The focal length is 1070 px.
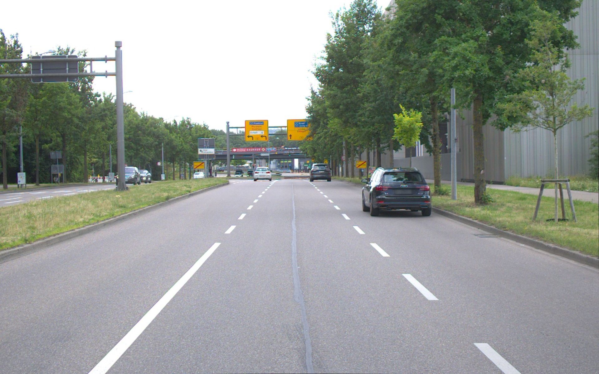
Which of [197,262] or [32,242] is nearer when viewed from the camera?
[197,262]

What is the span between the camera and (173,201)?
37.7m

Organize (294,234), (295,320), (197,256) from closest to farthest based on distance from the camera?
(295,320) < (197,256) < (294,234)

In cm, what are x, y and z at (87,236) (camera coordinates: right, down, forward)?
(-434, 108, 2205)

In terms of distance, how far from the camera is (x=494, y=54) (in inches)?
1281

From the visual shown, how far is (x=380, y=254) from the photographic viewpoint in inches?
720

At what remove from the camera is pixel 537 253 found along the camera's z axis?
1853 centimetres

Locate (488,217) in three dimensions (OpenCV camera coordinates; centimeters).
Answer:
(483, 87, 2707)

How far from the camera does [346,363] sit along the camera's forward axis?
822cm

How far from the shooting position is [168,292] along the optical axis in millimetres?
12574

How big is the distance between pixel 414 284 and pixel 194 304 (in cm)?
337

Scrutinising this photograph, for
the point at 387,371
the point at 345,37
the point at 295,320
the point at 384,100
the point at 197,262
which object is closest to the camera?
the point at 387,371

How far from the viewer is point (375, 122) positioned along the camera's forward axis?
70868 mm

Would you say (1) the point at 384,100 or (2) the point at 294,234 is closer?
(2) the point at 294,234

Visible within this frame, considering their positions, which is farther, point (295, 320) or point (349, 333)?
point (295, 320)

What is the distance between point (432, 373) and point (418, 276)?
6.92m

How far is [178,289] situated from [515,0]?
74.3ft

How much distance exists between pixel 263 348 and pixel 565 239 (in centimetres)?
1171

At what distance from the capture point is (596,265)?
16.3 m

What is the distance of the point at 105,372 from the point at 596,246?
11624 mm

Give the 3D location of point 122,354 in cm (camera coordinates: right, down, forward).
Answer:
(-140, 136, 853)

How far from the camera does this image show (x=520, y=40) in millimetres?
34764

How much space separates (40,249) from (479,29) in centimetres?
1856
